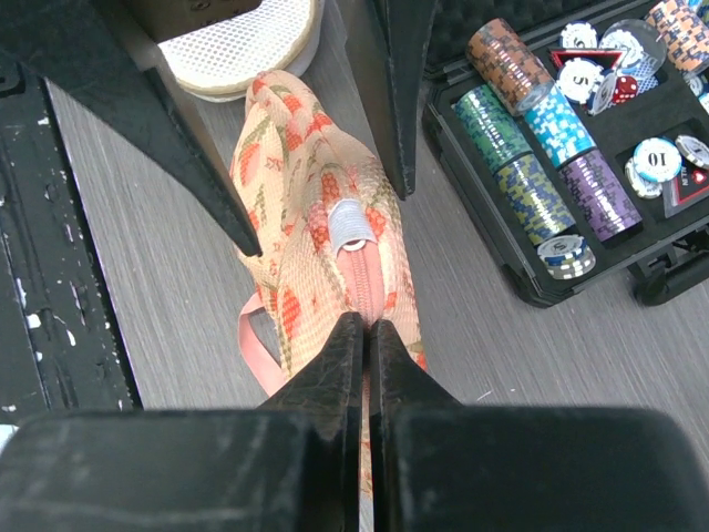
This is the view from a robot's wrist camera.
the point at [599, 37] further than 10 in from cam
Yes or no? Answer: Yes.
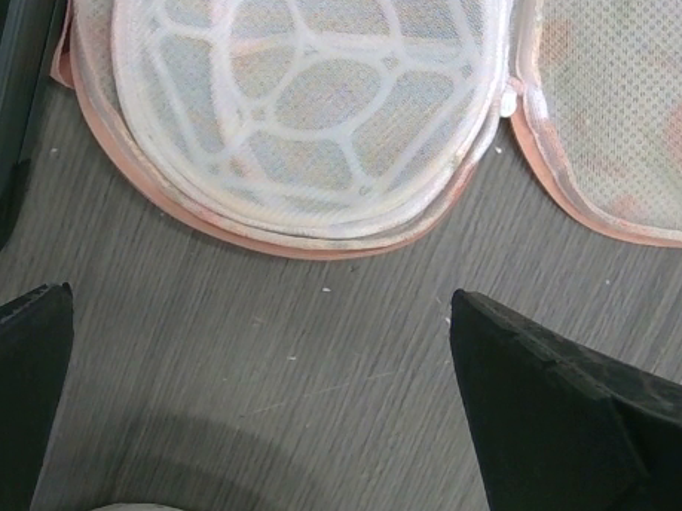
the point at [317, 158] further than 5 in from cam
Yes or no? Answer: Yes.
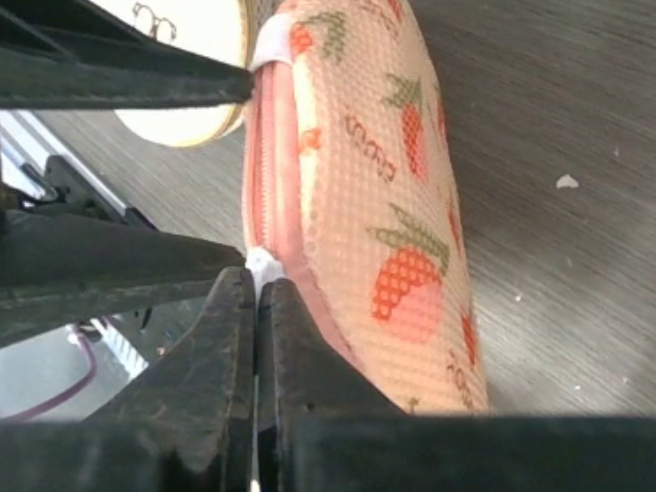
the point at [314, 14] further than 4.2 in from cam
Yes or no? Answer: Yes.
